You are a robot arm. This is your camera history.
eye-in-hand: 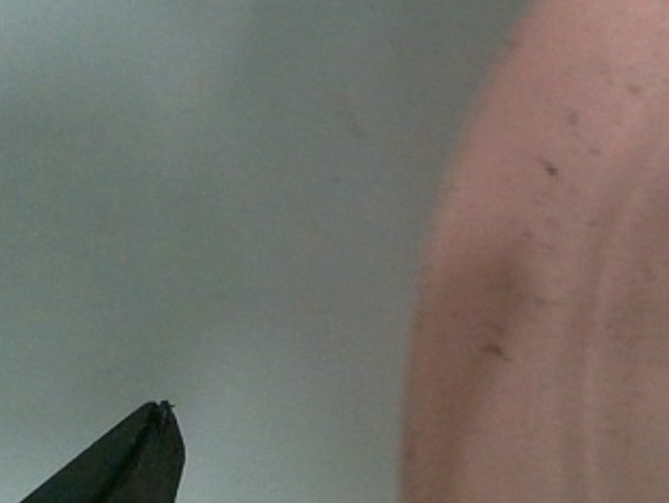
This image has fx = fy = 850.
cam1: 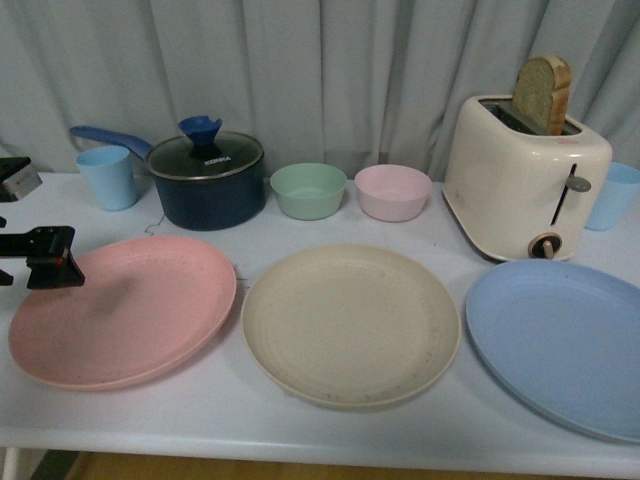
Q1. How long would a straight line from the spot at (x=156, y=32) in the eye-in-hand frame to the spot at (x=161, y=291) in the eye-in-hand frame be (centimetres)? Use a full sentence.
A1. The segment joining the spot at (x=156, y=32) in the eye-in-hand frame and the spot at (x=161, y=291) in the eye-in-hand frame has a length of 4.4 centimetres.

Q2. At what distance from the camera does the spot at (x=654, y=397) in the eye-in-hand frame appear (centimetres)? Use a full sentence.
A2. As far as I can tell, the spot at (x=654, y=397) in the eye-in-hand frame is 13.6 centimetres from the camera.

